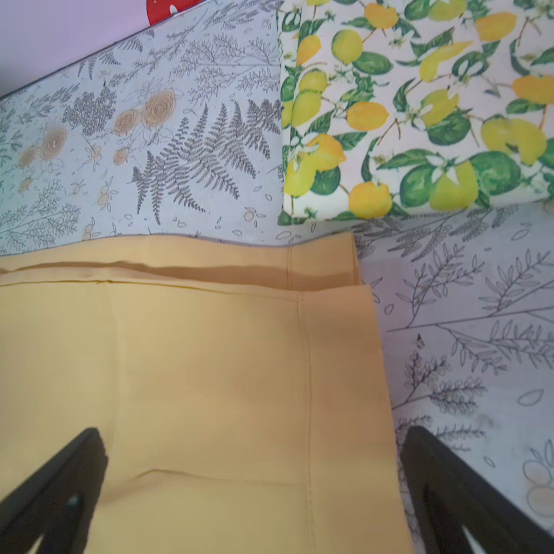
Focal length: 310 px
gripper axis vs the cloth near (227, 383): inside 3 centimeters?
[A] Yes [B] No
[B]

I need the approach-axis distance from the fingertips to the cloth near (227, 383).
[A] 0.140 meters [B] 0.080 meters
[B]

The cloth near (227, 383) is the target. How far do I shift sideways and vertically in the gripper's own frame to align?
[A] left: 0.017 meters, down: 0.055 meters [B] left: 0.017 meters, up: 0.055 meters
[A]

